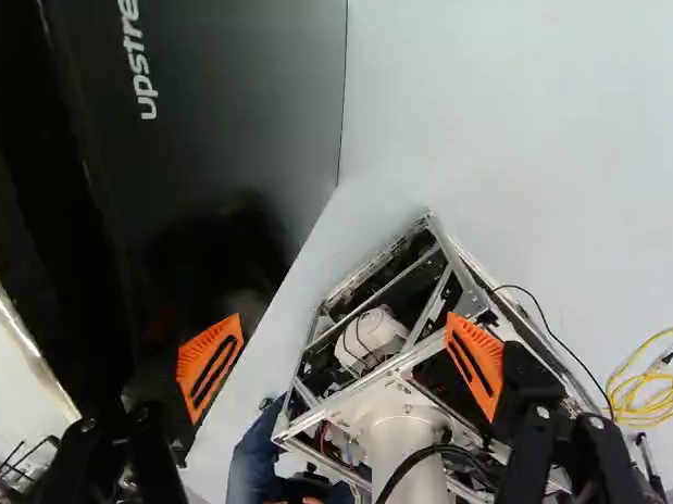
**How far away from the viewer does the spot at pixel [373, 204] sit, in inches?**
34.2 inches.

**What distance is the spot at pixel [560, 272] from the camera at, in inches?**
34.7 inches.

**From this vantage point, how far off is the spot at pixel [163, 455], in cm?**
8.8 centimeters.

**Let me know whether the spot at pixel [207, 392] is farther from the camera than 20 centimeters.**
Nope.

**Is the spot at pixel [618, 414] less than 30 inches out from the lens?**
Nope.

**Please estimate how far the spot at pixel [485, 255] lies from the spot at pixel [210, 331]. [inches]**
37.2 inches.

